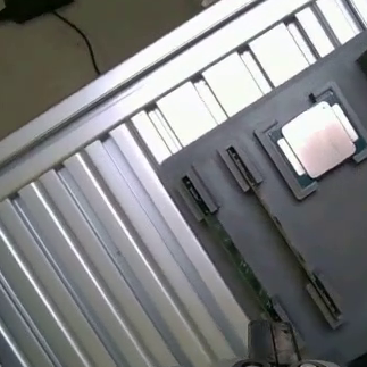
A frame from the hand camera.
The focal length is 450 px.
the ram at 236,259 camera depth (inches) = 12.2
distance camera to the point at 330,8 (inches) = 12.6
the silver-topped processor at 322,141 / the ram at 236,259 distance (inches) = 3.9
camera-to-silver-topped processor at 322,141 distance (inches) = 11.7
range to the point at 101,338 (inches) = 13.2
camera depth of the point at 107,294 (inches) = 13.2
